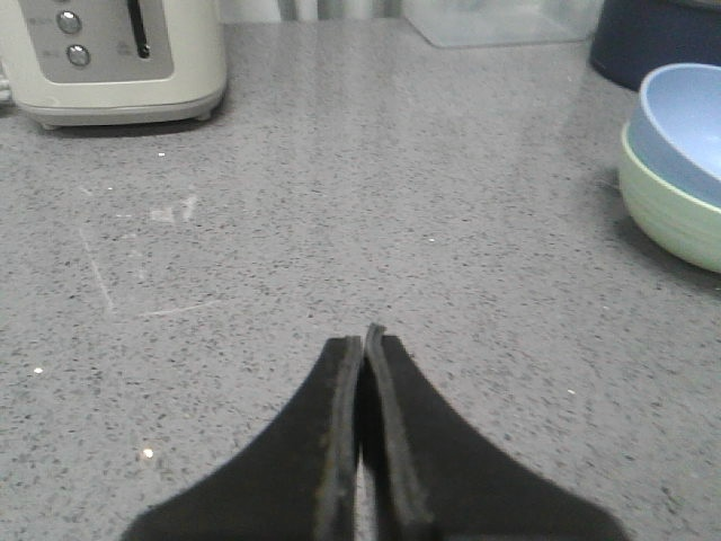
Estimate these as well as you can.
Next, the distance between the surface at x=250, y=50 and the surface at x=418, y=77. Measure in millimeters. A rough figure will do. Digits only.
172
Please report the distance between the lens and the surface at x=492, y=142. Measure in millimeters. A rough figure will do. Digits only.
429
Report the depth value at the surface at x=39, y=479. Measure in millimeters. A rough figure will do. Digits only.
209
